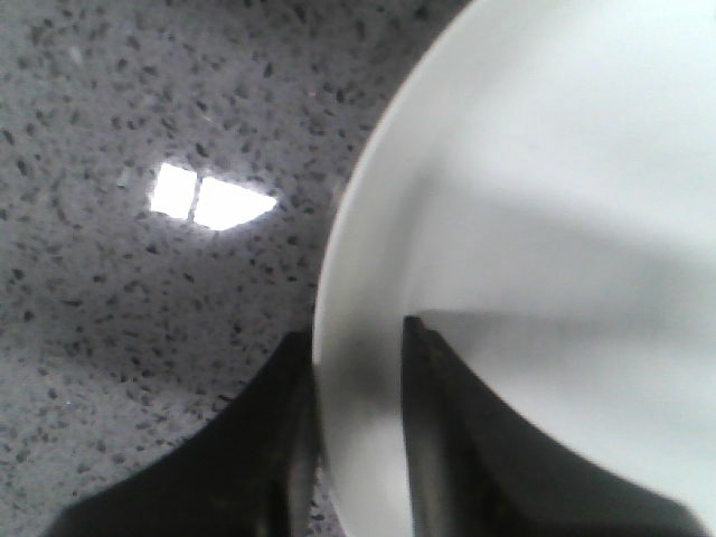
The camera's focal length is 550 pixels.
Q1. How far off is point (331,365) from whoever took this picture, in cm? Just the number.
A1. 11.4

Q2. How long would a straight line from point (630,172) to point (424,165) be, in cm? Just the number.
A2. 4.3

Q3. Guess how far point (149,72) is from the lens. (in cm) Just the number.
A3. 10.8

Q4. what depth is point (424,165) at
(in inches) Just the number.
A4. 4.3

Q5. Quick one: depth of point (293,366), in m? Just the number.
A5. 0.102

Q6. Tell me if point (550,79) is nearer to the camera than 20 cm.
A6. yes

